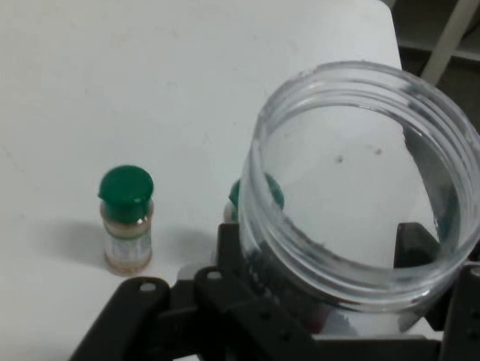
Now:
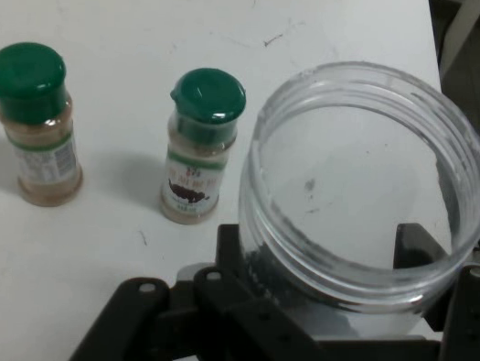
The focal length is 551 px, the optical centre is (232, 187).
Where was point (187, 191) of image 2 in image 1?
hidden
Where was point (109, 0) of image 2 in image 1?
[151, 100]
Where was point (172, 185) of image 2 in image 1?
hidden
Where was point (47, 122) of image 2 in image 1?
[138, 221]
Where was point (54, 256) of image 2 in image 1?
hidden
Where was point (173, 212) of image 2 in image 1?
hidden
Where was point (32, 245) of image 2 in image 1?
hidden
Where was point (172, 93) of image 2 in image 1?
[228, 197]
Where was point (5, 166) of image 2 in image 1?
[90, 246]
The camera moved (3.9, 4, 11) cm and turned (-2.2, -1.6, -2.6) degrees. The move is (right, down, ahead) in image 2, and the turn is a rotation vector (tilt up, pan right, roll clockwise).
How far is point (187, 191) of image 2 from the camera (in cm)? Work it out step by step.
Same point in image 1: hidden, so can't triangulate
Depth: about 32.3 cm
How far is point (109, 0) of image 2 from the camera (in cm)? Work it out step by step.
Same point in image 1: (151, 100)
Lens distortion: small
Corrected for the turn = (151, 100) rotated by (2.2, 1.6, 2.6) degrees = (171, 75)
Shift in y = 75 - 0 = 75 px
Pixels from centre = 75 - 187 = -112 px
Depth = (focal length * move down - pixels from centre * move ahead) / shift = (551 * 4 - (-112) * 11) / 75 = (2204 - (-1232)) / 75 = 3436 / 75 = 45.8 cm
